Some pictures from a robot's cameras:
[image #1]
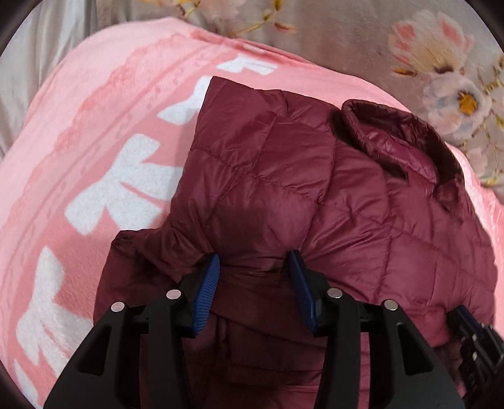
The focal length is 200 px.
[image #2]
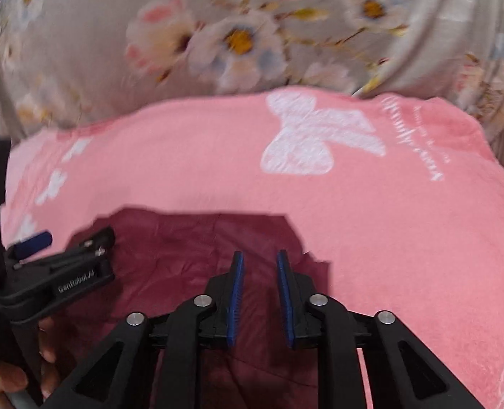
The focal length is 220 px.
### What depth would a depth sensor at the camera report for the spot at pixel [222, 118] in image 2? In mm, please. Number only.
421

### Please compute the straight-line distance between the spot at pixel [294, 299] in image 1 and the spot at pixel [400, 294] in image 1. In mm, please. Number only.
83

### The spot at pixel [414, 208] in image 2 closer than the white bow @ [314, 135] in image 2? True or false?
true

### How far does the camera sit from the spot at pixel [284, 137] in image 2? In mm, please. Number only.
366

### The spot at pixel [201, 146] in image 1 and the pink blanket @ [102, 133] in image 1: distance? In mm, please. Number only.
155

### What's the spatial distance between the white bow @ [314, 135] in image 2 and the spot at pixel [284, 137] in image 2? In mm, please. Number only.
52

